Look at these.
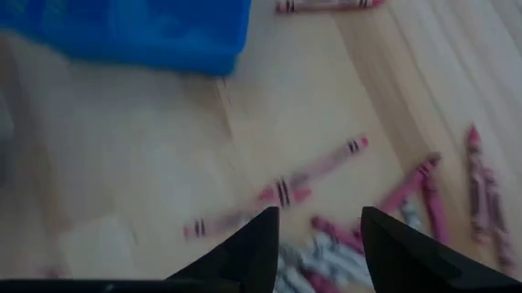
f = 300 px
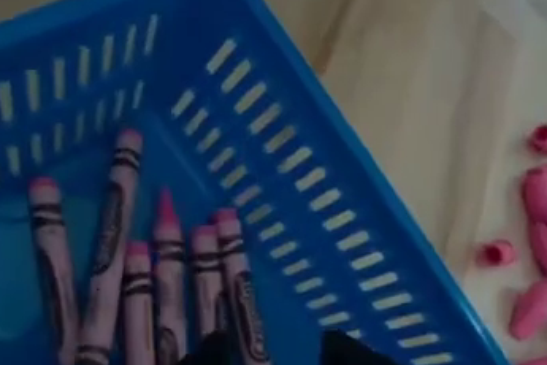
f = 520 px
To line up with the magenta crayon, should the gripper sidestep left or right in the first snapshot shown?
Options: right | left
right
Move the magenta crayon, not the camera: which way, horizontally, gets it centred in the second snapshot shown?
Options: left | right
right
